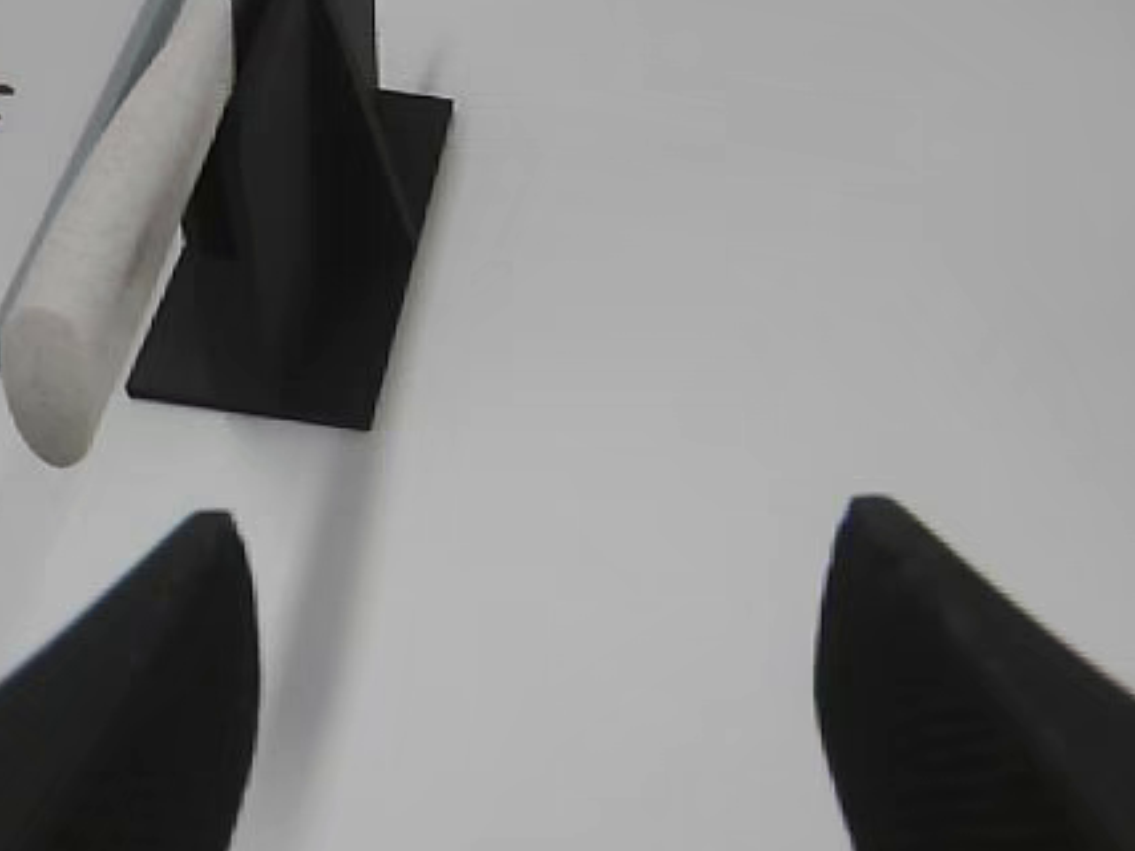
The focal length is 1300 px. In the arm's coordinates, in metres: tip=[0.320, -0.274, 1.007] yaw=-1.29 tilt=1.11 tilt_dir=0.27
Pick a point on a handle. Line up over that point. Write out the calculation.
Handle: pixel (118, 240)
Going straight down, the gripper lands: below the image
Offset right in the image ≈ -0.081 m
Offset up in the image ≈ 0.123 m
Image right, in the arm's axes = (cos(yaw), sin(yaw)) = (cos(-1.29), sin(-1.29)) = (0.277, -0.961)
Image up, in the arm's axes = (-sin(yaw), cos(yaw)) = (0.961, 0.277)
Move = offset right × image right + offset up × image up = -0.081 × (0.277, -0.961) + 0.123 × (0.961, 0.277) = (0.096, 0.112) m
New position = tip + move = (0.320, -0.274) + (0.096, 0.112) = (0.416, -0.162) m
Length of the move = √(0.096² + 0.112²) = 0.148 m
Lined up before moving (within 0.02 m)? 0.148 ≥ 0.02, so no
